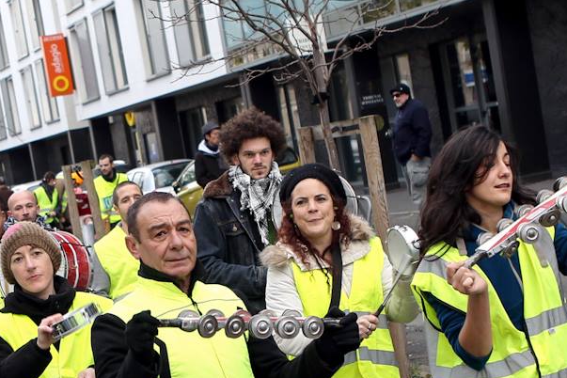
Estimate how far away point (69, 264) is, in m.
5.277
